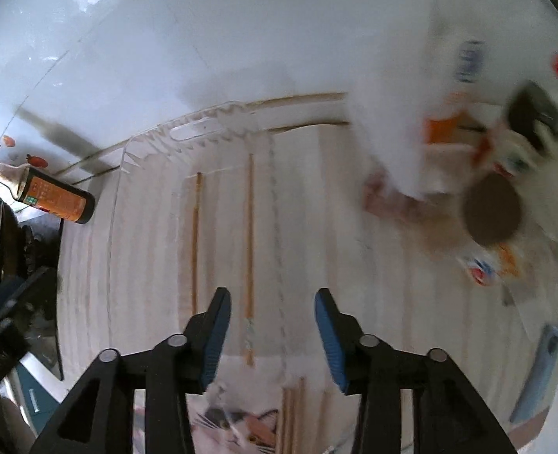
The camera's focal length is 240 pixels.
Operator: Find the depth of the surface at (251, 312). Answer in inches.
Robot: 9.6 inches
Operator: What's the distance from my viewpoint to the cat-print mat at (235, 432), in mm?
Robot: 209 millimetres
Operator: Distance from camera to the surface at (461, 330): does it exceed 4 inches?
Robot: yes
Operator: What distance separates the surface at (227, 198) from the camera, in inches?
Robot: 11.1 inches
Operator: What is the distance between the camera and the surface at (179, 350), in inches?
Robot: 2.7 inches
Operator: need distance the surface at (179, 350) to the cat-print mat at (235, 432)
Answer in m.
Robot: 0.248 metres
